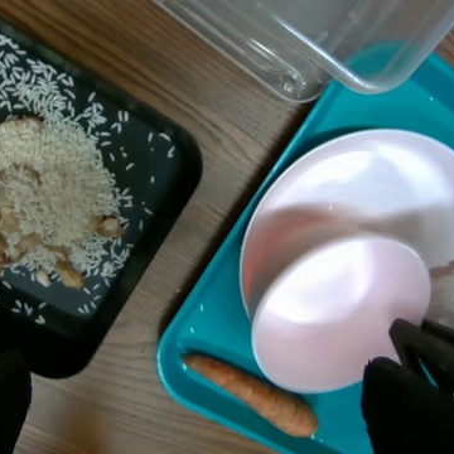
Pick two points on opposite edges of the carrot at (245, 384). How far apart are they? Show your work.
Physical span ≈ 10.8 cm
Edge pixels: (202, 356), (315, 430)
Span in pixels = √((315 − 202)² + (430 − 356)²) = 135 px
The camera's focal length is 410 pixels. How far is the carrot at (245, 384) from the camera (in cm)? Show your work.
Distance from the camera = focal length × physical span ÷ span in pixels = 410 × 10.8 ÷ 135 = 32.8 cm
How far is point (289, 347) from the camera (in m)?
0.297
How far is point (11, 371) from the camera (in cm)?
8.7
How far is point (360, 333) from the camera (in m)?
0.300
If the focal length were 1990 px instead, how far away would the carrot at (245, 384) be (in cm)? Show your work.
Distance from the camera = focal length × physical span ÷ span in pixels = 1990 × 10.8 ÷ 135 = 159.2 cm
